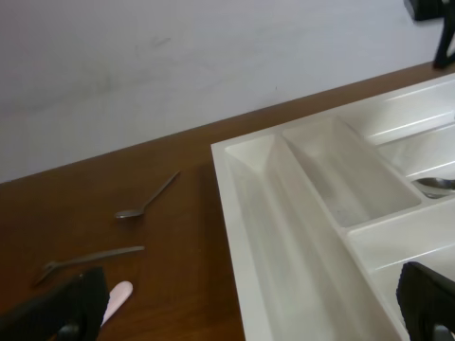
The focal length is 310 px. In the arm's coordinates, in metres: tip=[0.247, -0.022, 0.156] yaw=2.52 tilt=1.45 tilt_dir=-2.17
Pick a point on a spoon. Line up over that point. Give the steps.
Spoon: at (436, 188)
Going straight down, the gripper lands: below the image
Offset right in the image ≈ 0.172 m
Offset up in the image ≈ 0.214 m
Image right, in the arm's axes = (cos(yaw), sin(yaw)) = (cos(2.52), sin(2.52)) = (-0.813, 0.582)
Image up, in the arm's axes = (-sin(yaw), cos(yaw)) = (-0.582, -0.813)
Move = offset right × image right + offset up × image up = 0.172 × (-0.813, 0.582) + 0.214 × (-0.582, -0.813) = (-0.264, -0.074) m
Target = tip + move = (0.247, -0.022) + (-0.264, -0.074) = (-0.017, -0.096) m
Distance to move = √((-0.264)² + (-0.074)²) = 0.274 m
Lined up to begin with (within 0.02 m)? 0.274 ≥ 0.02, so no
